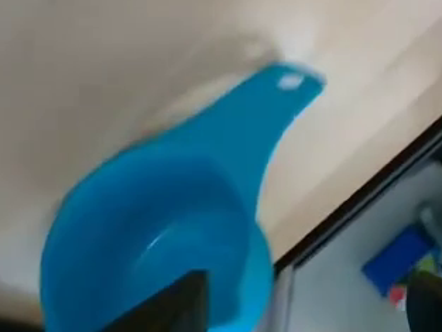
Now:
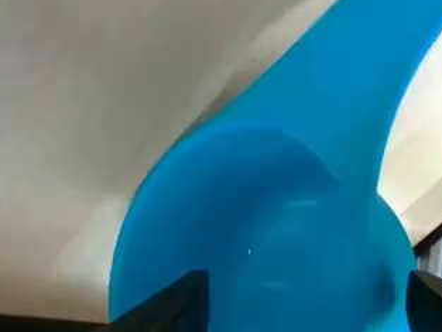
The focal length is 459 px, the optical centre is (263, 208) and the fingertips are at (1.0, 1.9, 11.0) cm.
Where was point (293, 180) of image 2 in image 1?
[197, 195]
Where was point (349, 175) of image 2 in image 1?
[244, 193]
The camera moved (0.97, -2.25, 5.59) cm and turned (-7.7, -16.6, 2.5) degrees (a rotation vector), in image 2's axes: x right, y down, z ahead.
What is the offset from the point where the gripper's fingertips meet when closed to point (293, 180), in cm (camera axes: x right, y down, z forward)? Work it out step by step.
Match in image 1: (197, 195)
Lens distortion: small
Without the rotation = (197, 195) rotated by (7.7, 16.6, -2.5) degrees = (329, 132)
Shift in y = 132 - 180 = -48 px
Pixels from centre = 132 - 208 = -76 px
Depth = (focal length · move down - pixels from centre · move ahead) / shift = (459 · (-2.25) - (-76) · 5.59) / (-48) = (-1032.75 - (-424.84)) / (-48) = -607.91 / (-48) = 12.7 cm
Right of the camera = (x - centre x) · depth / focal length = (293 - 263) · 12.7 / 459 = 0.8 cm
Down from the camera = (y - centre y) · depth / focal length = (180 - 208) · 12.7 / 459 = -0.8 cm
From the fingertips = (right, down, depth) - fingertips = (0.8, -0.8, 12.7) - (1.0, 1.9, 11.0) = (-0.2, -2.7, 1.7) cm
Would the fingertips close on that exact spot? no
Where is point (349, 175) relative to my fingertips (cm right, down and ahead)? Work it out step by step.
Match in image 1: (244, 193)
Lens distortion: small
Without the rotation = (244, 193) rotated by (7.7, 16.6, -2.5) degrees = (378, 127)
Shift in y = 127 - 175 = -48 px
Pixels from centre = 127 - 208 = -81 px
Depth = (focal length · move down - pixels from centre · move ahead) / shift = (459 · (-2.25) - (-81) · 5.59) / (-48) = (-1032.75 - (-452.79)) / (-48) = -579.96 / (-48) = 12.1 cm
Right of the camera = (x - centre x) · depth / focal length = (349 - 263) · 12.1 / 459 = 2.3 cm
Down from the camera = (y - centre y) · depth / focal length = (175 - 208) · 12.1 / 459 = -0.9 cm
From the fingertips = (right, down, depth) - fingertips = (2.3, -0.9, 12.1) - (1.0, 1.9, 11.0) = (1.3, -2.8, 1.1) cm
Would the fingertips close on that exact spot? no
